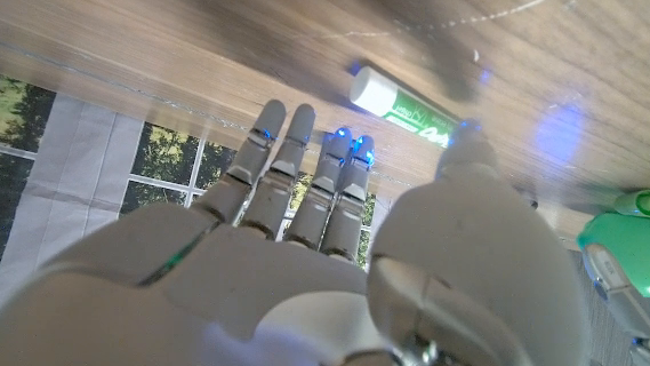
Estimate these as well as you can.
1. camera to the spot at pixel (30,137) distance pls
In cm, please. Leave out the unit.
49.3
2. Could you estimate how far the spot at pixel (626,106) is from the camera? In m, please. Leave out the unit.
0.105
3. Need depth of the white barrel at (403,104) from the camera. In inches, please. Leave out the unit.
4.8
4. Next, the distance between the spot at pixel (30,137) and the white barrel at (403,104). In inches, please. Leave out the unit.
27.3
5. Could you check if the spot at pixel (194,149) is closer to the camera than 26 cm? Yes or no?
no
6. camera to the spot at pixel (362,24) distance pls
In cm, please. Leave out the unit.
10.4
